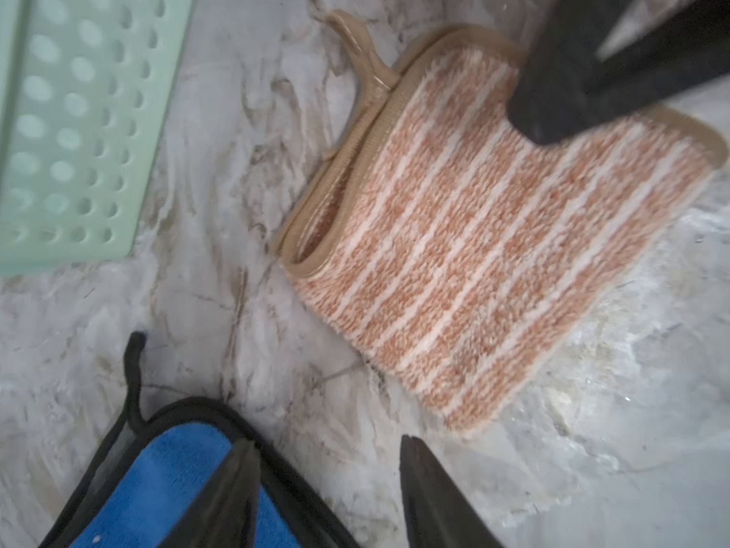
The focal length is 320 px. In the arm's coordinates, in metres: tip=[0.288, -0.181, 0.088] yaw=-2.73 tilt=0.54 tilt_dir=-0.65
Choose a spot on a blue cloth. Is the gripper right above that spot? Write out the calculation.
Blue cloth: pixel (176, 476)
Spot straight below the gripper: (371, 372)
Offset right in the picture ≈ -0.107 m
Offset up in the picture ≈ -0.057 m
Picture right, in the arm's axes = (cos(yaw), sin(yaw)) = (cos(-2.73), sin(-2.73)) = (-0.916, -0.400)
Picture up, in the arm's axes = (-sin(yaw), cos(yaw)) = (0.400, -0.916)
Move = offset right × picture right + offset up × picture up = -0.107 × (-0.916, -0.400) + (-0.057) × (0.400, -0.916) = (0.075, 0.095) m
Goal = tip + move = (0.288, -0.181) + (0.075, 0.095) = (0.363, -0.086) m
Distance to move = √(0.075² + 0.095²) = 0.121 m
Lined up (within 0.02 m)? 0.121 ≥ 0.02, so no
